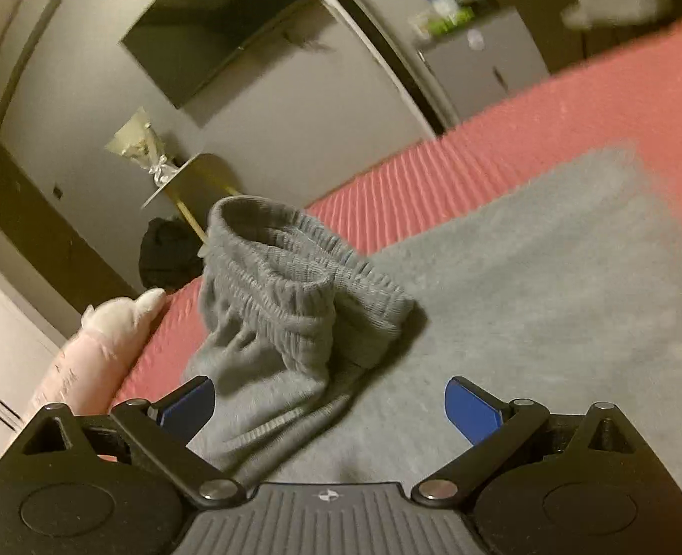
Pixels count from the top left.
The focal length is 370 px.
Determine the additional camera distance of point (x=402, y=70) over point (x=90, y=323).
84 centimeters.
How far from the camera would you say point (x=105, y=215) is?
249 centimeters.
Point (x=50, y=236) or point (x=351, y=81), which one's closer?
Point (x=351, y=81).
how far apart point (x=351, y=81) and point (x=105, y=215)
211 centimeters.
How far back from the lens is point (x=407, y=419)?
18 centimeters.
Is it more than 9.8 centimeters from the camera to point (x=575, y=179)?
Yes.
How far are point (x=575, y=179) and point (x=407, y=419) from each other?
19 centimeters.
